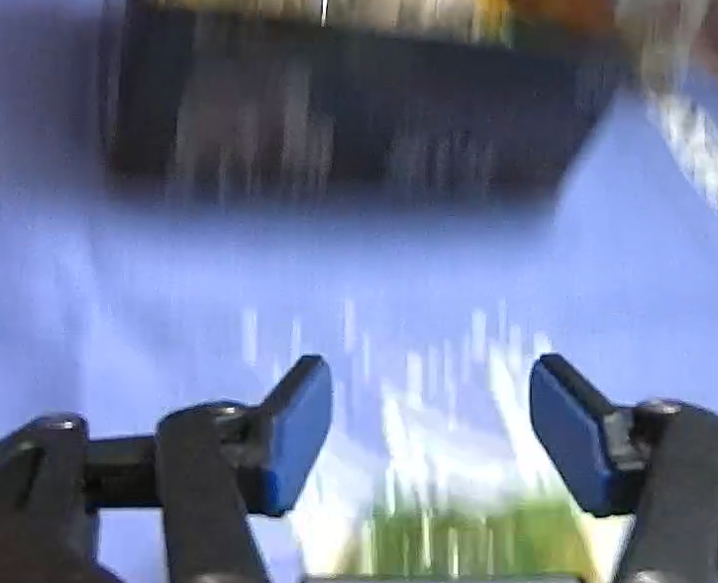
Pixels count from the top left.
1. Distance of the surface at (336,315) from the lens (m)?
0.242 m
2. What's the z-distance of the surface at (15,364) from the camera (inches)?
7.5 in
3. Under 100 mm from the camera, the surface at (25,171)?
no
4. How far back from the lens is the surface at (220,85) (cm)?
22.1 cm
